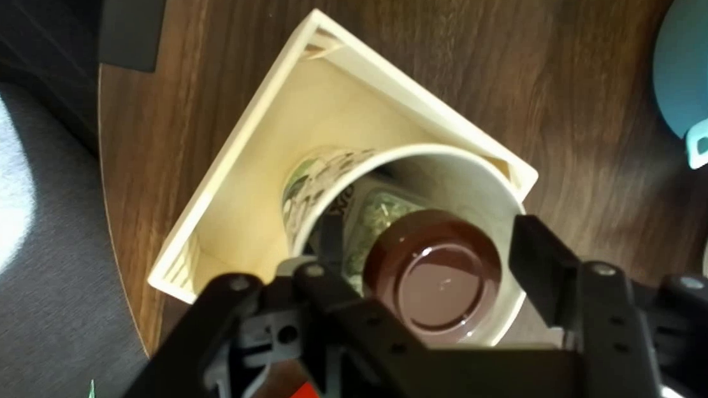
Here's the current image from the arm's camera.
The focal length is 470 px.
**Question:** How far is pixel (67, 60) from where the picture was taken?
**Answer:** 1010 mm

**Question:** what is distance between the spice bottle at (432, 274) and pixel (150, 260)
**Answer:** 168 mm

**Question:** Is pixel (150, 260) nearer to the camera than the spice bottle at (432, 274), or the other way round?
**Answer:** The spice bottle at (432, 274)

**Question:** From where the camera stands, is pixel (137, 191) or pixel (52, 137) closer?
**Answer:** Pixel (137, 191)

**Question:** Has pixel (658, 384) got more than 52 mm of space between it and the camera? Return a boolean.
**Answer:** True

